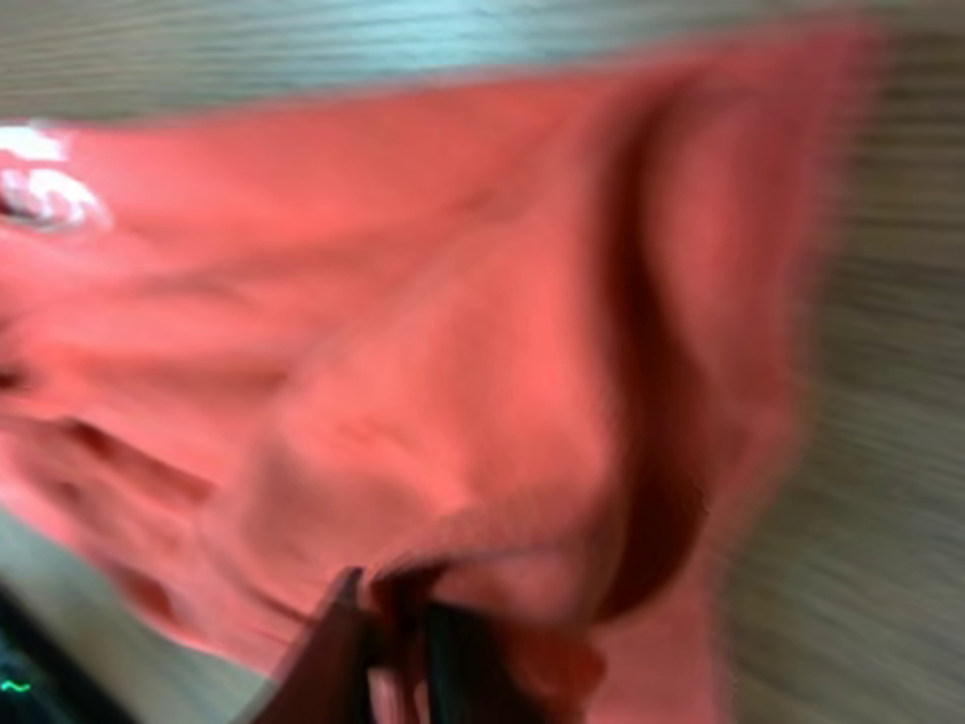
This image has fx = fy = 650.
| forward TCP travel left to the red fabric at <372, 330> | 0.07 m |
